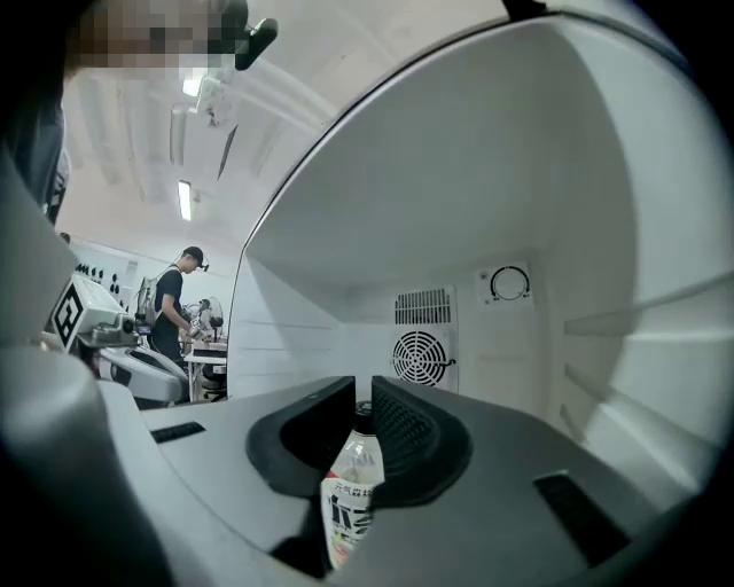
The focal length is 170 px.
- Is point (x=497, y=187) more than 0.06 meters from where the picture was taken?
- yes
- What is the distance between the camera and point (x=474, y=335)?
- 0.195 meters
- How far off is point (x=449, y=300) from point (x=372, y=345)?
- 0.154 meters
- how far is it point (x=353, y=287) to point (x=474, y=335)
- 0.236 meters
